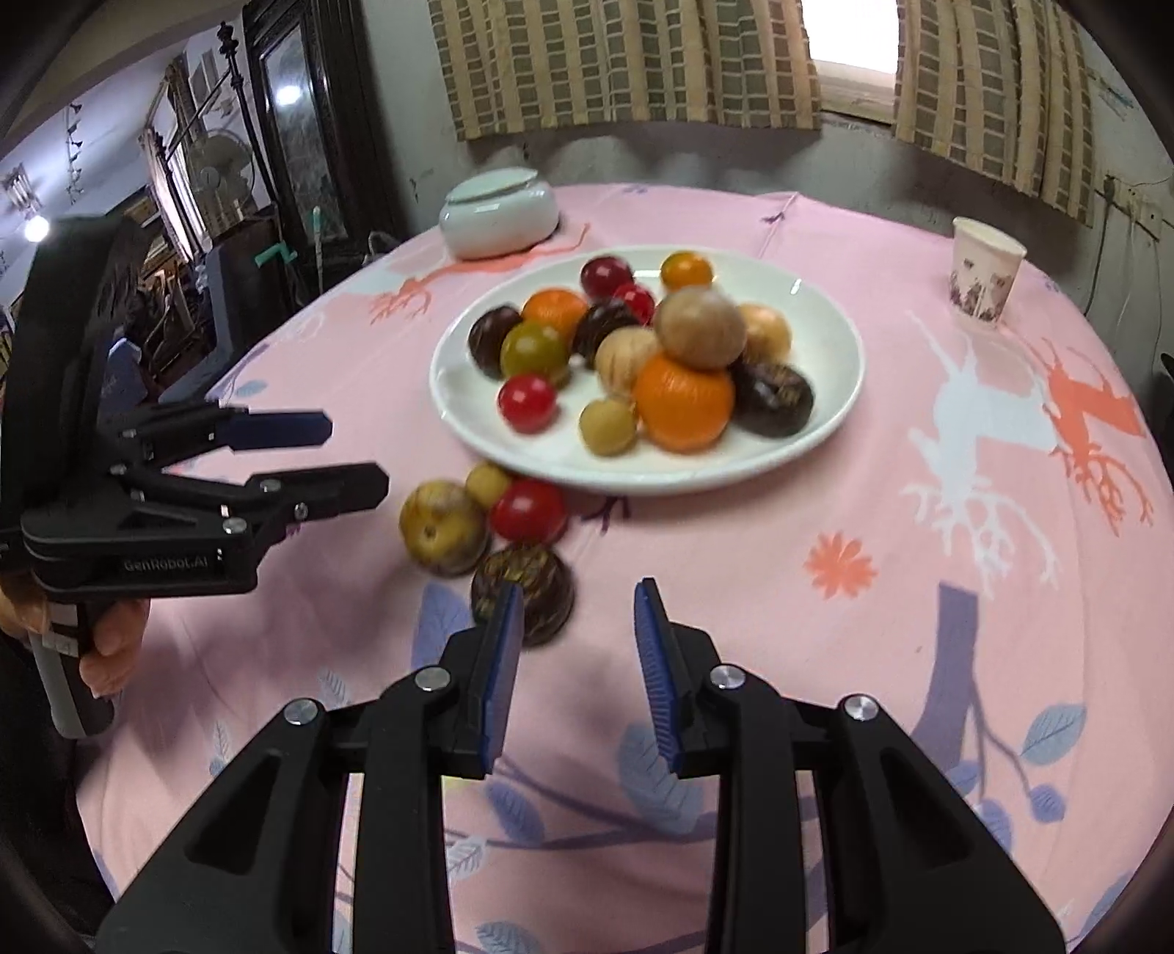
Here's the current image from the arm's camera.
gripper aperture needed for the red tomato at pixel (532, 511)?
Answer: Best guess: 0.032m.
i need the depth for the small yellow fruit at pixel (625, 349)
Answer: Around 0.223m.
Which is closer: the red tomato at pixel (532, 511), the white plate?
Answer: The red tomato is the nearer one.
